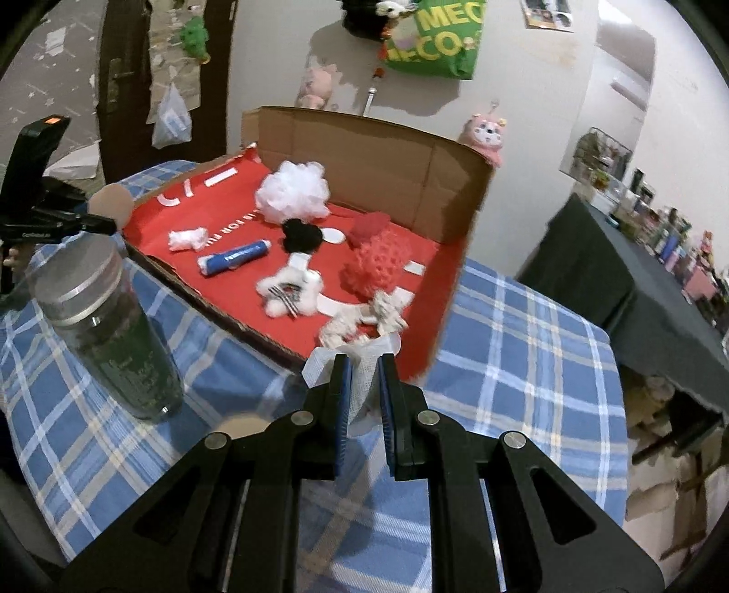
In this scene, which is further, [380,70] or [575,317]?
[380,70]

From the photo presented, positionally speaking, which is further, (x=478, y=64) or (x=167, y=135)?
(x=167, y=135)

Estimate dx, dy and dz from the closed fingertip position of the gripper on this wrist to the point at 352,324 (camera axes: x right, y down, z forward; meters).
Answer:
(-0.009, -0.010, 0.095)

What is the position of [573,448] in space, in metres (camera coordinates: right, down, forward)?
(0.191, 0.143, 0.170)

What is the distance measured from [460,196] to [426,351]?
0.24 m

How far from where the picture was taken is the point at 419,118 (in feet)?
3.25

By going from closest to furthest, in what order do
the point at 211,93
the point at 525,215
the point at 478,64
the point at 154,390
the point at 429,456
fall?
the point at 429,456
the point at 154,390
the point at 478,64
the point at 525,215
the point at 211,93

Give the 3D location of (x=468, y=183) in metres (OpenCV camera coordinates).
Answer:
(0.130, -0.131, 0.309)

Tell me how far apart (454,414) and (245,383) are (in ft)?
0.53

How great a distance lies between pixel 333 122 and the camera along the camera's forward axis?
33.3 cm

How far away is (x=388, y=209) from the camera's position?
14.85 inches

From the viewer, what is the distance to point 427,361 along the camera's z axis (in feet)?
0.49

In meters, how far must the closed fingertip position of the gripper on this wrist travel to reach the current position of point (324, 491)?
0.10

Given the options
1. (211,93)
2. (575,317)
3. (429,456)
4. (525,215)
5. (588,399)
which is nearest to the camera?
(429,456)

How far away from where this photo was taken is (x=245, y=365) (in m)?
0.20

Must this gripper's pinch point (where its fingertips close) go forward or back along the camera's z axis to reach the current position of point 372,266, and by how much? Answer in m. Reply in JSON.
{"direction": "forward", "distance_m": 0.107}

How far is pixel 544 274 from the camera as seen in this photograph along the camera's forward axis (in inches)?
37.16

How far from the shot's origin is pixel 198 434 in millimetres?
153

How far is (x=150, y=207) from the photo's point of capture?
0.27 m

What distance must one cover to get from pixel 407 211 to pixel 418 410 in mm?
322

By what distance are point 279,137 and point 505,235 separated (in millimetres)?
1069

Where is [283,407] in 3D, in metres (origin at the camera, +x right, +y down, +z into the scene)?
(-0.055, 0.082, 0.181)

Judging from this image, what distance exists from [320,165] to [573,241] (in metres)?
0.89

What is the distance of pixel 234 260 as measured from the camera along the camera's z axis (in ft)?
0.86

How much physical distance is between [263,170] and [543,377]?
48.0 centimetres

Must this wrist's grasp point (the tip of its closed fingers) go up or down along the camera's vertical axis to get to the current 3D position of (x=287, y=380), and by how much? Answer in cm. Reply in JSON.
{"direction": "down", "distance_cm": 2.9}

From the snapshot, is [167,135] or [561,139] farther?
[167,135]
